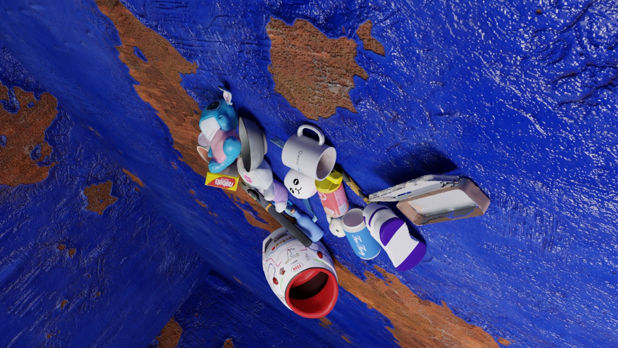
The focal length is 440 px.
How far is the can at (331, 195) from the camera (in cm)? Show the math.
Edge pixels: (327, 178), (339, 217)
Physical size parallel to the image plane ≈ 10.3 cm
Size in pixels = √((339 − 327)² + (217 − 178)²) = 41 px
Depth = focal length × physical size / size in pixels = 440 × 10.3 / 41 = 110.5 cm
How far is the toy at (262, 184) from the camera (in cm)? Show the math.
Edge pixels: (238, 157), (286, 205)
Physical size parallel to the image plane ≈ 20.3 cm
Size in pixels = √((286 − 238)² + (205 − 157)²) = 68 px
Depth = focal length × physical size / size in pixels = 440 × 20.3 / 68 = 131.4 cm
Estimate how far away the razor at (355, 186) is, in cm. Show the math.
Edge pixels: (334, 165), (370, 203)
Physical size parallel to the image plane ≈ 12.6 cm
Size in pixels = √((370 − 334)² + (203 − 165)²) = 52 px
Depth = focal length × physical size / size in pixels = 440 × 12.6 / 52 = 106.6 cm
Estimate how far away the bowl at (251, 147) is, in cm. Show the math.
Edge pixels: (244, 117), (249, 171)
Physical size parallel to the image plane ≈ 14.3 cm
Size in pixels = √((249 − 244)² + (171 − 117)²) = 54 px
Depth = focal length × physical size / size in pixels = 440 × 14.3 / 54 = 116.5 cm
